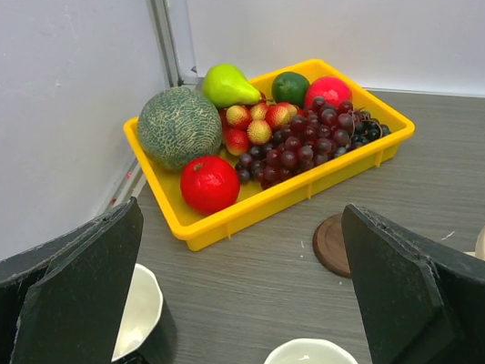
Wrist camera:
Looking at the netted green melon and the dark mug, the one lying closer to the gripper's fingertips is the dark mug.
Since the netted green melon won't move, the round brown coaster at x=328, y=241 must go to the left in the image to meet it.
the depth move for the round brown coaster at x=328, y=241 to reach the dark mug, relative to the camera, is closer
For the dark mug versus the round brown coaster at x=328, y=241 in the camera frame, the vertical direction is down.
